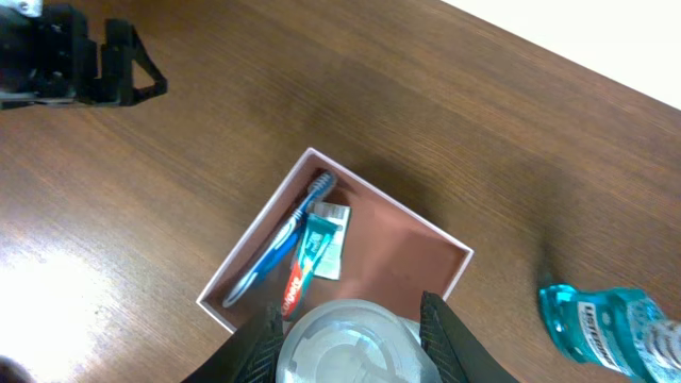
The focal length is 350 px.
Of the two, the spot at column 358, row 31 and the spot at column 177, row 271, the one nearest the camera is the spot at column 177, row 271.
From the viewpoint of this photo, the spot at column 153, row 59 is fifty-one centimetres away.
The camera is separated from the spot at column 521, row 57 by forty-seven centimetres.
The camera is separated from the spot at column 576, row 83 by forty-six centimetres.
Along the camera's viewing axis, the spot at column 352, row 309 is nine centimetres out.
